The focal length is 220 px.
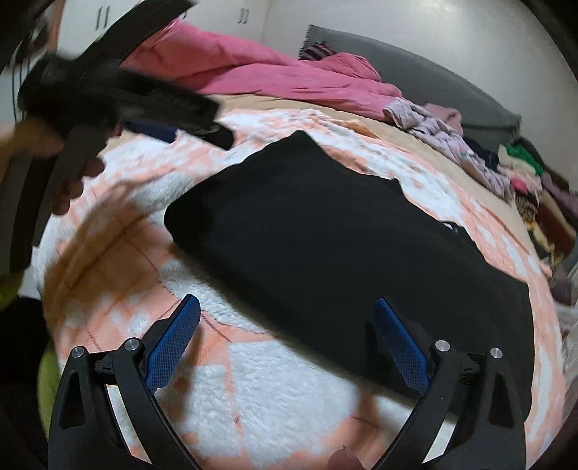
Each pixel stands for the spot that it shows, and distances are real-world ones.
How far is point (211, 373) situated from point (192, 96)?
153 millimetres

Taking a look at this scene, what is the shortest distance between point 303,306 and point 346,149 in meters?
0.337

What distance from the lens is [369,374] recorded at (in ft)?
0.366

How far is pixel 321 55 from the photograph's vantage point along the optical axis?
1.427 meters

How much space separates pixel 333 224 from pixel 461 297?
149 mm

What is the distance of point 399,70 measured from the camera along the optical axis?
130.7 centimetres

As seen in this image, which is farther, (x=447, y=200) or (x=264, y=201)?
(x=447, y=200)

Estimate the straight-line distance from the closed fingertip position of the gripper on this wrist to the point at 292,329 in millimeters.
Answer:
21

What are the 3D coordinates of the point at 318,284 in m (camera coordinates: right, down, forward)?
(0.021, 0.032, 0.147)

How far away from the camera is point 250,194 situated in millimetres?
184

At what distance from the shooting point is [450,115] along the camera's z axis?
3.588 ft

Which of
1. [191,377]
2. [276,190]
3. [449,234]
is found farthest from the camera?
[449,234]

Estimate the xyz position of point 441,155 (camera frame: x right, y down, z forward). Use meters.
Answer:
(0.600, -0.320, 0.671)

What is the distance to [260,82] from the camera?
2.219 ft

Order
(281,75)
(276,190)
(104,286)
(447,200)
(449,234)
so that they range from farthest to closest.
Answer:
(281,75), (447,200), (449,234), (276,190), (104,286)

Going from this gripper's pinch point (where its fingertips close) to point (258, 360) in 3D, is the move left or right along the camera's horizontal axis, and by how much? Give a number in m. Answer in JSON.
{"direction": "left", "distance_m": 0.019}

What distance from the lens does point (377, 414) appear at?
0.099m

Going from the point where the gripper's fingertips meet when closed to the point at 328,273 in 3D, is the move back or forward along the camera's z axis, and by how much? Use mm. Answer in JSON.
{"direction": "forward", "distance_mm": 23}

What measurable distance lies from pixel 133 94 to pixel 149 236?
0.121m

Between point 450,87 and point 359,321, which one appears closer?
point 359,321

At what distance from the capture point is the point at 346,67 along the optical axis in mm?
1243

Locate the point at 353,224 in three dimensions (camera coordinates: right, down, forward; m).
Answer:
(0.058, -0.011, 0.190)

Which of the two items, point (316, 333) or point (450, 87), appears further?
point (450, 87)

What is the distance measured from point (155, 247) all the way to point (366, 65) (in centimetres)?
184.1

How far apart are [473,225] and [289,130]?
41.1 cm

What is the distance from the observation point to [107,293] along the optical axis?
0.392 ft

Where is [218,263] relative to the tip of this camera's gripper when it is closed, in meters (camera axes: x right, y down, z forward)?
(-0.048, -0.019, 0.016)
